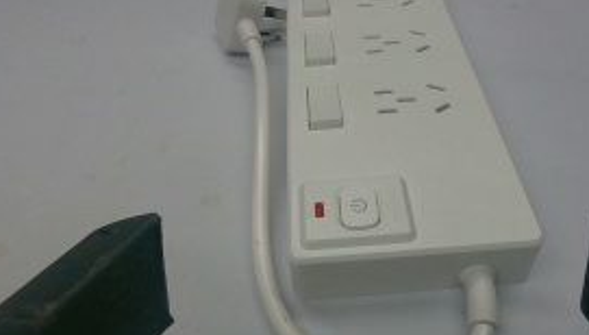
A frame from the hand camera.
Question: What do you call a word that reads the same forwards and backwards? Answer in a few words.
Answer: A palindrome

Question: Could you figure out which of pixel (548, 251) and the plug at pixel (233, 11) is farther away?
Answer: the plug at pixel (233, 11)

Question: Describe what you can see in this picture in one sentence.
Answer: A white power strip with switches, sockets and a cord lies on a pale surface, with dark gripper fingers at the edges of the view.

Question: Along the camera's viewing axis, how much farther is pixel (214, 55) than pixel (120, 316)? I need it in m.
Answer: 0.208m

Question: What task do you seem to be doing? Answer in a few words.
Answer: Reaching toward a power strip

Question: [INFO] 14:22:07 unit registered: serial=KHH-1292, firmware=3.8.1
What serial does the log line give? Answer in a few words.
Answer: KHH-1292

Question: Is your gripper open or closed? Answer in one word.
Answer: Open

